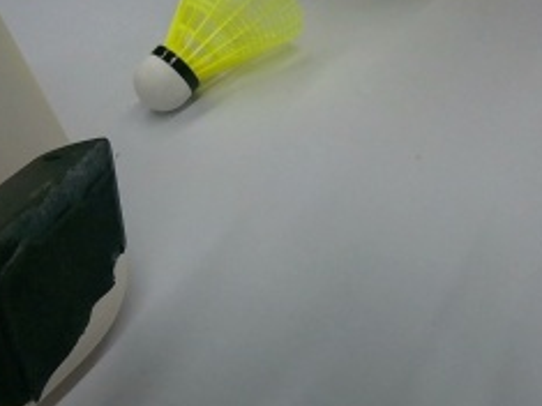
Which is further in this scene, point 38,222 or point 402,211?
point 402,211

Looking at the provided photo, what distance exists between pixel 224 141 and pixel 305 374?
0.112 metres

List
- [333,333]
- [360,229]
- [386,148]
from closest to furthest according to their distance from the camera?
1. [333,333]
2. [360,229]
3. [386,148]

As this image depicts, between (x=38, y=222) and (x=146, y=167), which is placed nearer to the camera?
(x=38, y=222)

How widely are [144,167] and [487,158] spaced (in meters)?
0.139

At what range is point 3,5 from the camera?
1.252 feet

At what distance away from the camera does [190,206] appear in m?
0.195

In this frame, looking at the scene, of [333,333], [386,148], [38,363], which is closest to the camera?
[38,363]

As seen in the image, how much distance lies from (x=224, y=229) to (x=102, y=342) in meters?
0.054

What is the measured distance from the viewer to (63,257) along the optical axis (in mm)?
78

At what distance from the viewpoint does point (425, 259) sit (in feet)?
0.516

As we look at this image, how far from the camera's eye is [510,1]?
0.853ft

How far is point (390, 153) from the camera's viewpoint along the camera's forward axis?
0.637 ft

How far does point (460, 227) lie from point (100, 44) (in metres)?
0.242

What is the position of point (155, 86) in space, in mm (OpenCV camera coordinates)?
(-52, -53, 228)

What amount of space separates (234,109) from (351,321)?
0.406 ft

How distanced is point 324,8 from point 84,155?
0.236 metres

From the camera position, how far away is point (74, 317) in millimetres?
81

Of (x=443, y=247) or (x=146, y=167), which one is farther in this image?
(x=146, y=167)

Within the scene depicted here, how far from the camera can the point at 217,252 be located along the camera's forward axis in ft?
0.578

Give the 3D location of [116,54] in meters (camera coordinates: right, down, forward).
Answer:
(-0.089, -0.087, 0.294)

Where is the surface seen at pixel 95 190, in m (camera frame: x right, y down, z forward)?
(-0.030, -0.002, 0.087)

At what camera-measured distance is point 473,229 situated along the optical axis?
162 millimetres
